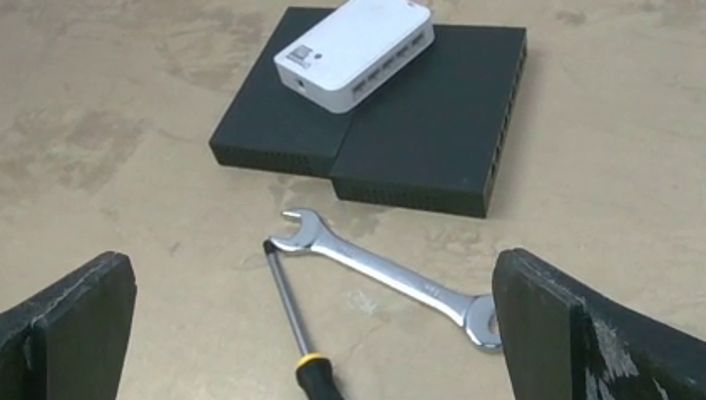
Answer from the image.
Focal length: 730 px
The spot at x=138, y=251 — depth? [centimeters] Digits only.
49.2
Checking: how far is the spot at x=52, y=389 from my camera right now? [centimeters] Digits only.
10.2
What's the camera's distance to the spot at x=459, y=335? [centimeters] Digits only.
40.8
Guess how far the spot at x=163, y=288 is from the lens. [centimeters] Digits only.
46.9
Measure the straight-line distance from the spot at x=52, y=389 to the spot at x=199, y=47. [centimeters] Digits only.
56.4
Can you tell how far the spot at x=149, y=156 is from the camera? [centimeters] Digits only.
55.3
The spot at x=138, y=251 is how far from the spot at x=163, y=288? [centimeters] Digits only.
4.0
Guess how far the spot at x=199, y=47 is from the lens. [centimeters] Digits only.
63.4
